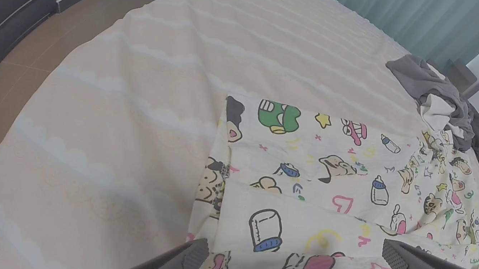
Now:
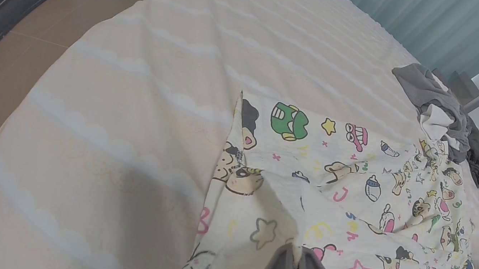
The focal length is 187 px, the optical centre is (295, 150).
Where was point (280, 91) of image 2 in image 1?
[269, 95]
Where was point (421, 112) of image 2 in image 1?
[420, 103]
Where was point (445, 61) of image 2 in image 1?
[438, 51]
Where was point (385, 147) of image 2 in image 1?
[386, 141]
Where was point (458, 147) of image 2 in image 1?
[463, 135]
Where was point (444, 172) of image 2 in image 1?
[452, 163]
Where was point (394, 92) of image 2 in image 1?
[391, 86]
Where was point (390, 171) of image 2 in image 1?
[395, 169]
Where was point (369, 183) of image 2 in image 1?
[375, 185]
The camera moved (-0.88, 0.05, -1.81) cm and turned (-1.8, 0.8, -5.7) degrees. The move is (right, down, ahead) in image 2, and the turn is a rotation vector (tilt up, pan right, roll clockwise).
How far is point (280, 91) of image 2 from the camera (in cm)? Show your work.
In image 1: (269, 95)
Lens distortion: small
Corrected for the turn = (269, 95) rotated by (1.8, -0.8, 5.7) degrees = (272, 86)
Disparity in x = 272 - 280 = -8 px, too small to triangulate
Depth ≈ 23.6 cm
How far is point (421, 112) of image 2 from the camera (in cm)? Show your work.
In image 1: (420, 103)
Lens distortion: too large to triangulate
Depth ≈ 51.0 cm
